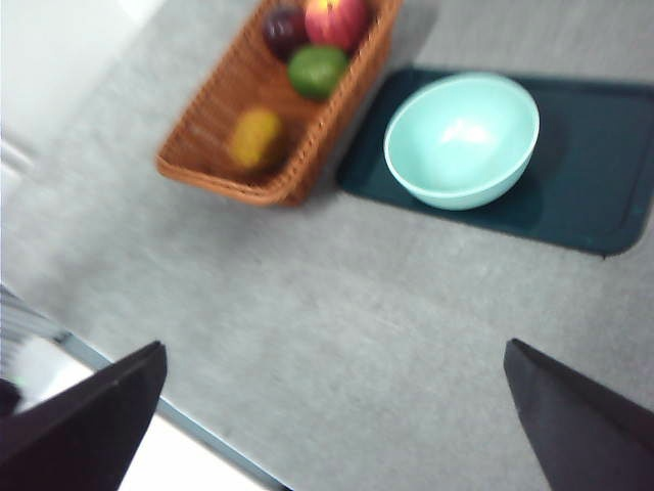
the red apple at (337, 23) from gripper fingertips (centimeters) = 43.6
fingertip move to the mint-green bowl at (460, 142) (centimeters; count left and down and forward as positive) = (-11.4, -0.6, 32.3)
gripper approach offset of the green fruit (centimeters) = 40.2
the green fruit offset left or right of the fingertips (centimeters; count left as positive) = 1.8
